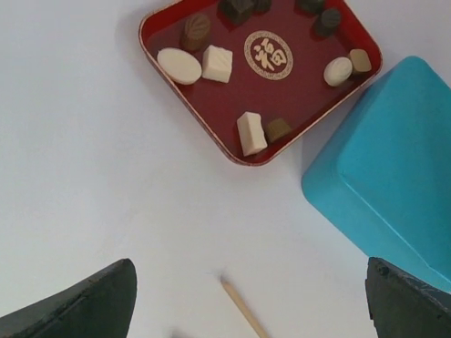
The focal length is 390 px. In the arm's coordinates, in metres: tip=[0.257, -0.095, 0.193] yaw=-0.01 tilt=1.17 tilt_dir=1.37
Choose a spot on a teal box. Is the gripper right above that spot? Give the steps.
Teal box: at (412, 175)
Going straight down, the gripper lands at: (162, 295)
Error right in the image ~ 0.213 m
Error up in the image ~ 0.108 m
Image right, in the arm's axes = (cos(yaw), sin(yaw)) = (cos(-0.01), sin(-0.01)) = (1.000, -0.010)
Image up, in the arm's axes = (-sin(yaw), cos(yaw)) = (0.010, 1.000)
Move = error right * image right + error up * image up = 0.213 * (1.000, -0.010) + 0.108 * (0.010, 1.000) = (0.214, 0.106) m
Target = tip + move = (0.257, -0.095) + (0.214, 0.106) = (0.471, 0.011) m
Length of the move = sqrt(0.214**2 + 0.106**2) = 0.239 m
Lined up (within 0.02 m)? 0.239 >= 0.02, so no
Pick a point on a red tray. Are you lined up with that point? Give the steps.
Red tray: at (291, 95)
Going straight down, the gripper lands at: (162, 295)
Error right in the image ~ 0.121 m
Error up in the image ~ 0.205 m
Image right, in the arm's axes = (cos(yaw), sin(yaw)) = (cos(-0.01), sin(-0.01)) = (1.000, -0.010)
Image up, in the arm's axes = (-sin(yaw), cos(yaw)) = (0.010, 1.000)
Move = error right * image right + error up * image up = 0.121 * (1.000, -0.010) + 0.205 * (0.010, 1.000) = (0.123, 0.204) m
Target = tip + move = (0.257, -0.095) + (0.123, 0.204) = (0.380, 0.109) m
Length of the move = sqrt(0.123**2 + 0.204**2) = 0.238 m
Lined up (within 0.02 m)? 0.238 >= 0.02, so no
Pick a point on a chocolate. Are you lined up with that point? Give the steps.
Chocolate: at (194, 38)
Going straight down, the gripper lands at: (162, 295)
Error right in the image ~ 0.015 m
Error up in the image ~ 0.232 m
Image right, in the arm's axes = (cos(yaw), sin(yaw)) = (cos(-0.01), sin(-0.01)) = (1.000, -0.010)
Image up, in the arm's axes = (-sin(yaw), cos(yaw)) = (0.010, 1.000)
Move = error right * image right + error up * image up = 0.015 * (1.000, -0.010) + 0.232 * (0.010, 1.000) = (0.017, 0.232) m
Target = tip + move = (0.257, -0.095) + (0.017, 0.232) = (0.274, 0.137) m
Length of the move = sqrt(0.017**2 + 0.232**2) = 0.233 m
Lined up (within 0.02 m)? 0.233 >= 0.02, so no
